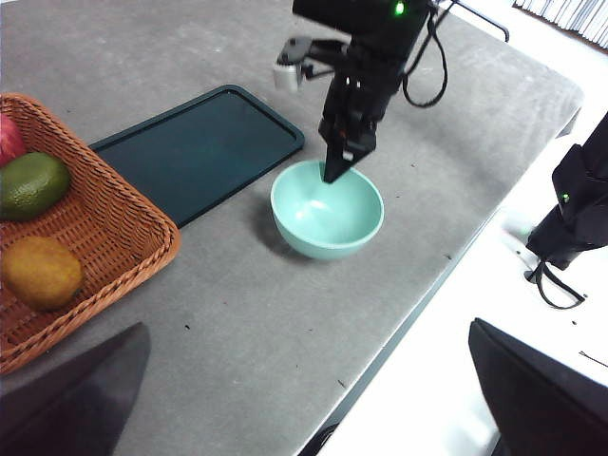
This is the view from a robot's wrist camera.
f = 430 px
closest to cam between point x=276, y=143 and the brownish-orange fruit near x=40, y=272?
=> The brownish-orange fruit near x=40, y=272.
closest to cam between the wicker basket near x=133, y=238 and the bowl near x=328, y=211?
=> The wicker basket.
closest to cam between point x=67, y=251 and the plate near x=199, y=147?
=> Point x=67, y=251.
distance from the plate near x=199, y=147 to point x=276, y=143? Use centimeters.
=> 10.5 cm.
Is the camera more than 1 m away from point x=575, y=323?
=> Nope.
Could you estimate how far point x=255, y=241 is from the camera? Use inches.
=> 19.5 in.
